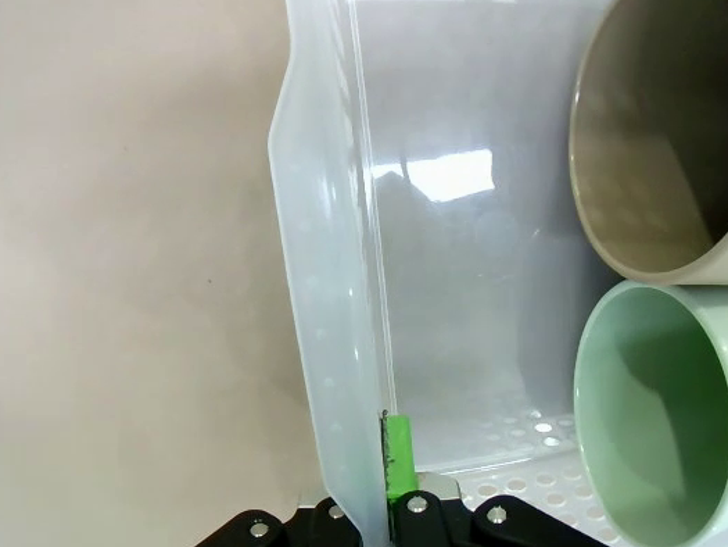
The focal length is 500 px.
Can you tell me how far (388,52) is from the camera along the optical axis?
0.146 meters

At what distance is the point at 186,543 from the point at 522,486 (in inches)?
5.94

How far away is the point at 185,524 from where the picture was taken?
0.635 feet

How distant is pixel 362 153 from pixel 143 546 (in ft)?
0.657

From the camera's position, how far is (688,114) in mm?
139

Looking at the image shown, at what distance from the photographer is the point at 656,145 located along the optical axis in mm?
145

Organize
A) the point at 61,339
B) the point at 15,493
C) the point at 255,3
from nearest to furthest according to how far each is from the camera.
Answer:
the point at 255,3, the point at 61,339, the point at 15,493

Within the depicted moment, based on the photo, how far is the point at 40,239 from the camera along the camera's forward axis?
157mm

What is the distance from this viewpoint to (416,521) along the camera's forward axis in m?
0.094

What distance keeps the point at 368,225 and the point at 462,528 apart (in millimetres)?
98

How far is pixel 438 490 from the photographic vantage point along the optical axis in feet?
0.364

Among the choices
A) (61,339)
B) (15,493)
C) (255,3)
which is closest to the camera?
(255,3)

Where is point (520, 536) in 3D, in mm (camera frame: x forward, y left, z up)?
(86, -31, -51)

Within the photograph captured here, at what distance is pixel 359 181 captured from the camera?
0.516 ft

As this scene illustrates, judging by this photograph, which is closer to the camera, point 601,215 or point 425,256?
point 601,215

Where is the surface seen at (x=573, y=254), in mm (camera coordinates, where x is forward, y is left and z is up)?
(167, -74, 7)

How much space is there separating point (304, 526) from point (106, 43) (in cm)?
15.6

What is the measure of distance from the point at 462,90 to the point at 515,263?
60 millimetres

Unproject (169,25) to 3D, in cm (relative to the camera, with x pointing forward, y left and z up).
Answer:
(14.0, 6.2, 8.0)

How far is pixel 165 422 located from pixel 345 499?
113mm

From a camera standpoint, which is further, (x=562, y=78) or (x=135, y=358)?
(x=135, y=358)

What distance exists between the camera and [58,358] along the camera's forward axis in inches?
6.68

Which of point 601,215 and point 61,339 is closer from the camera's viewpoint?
point 601,215
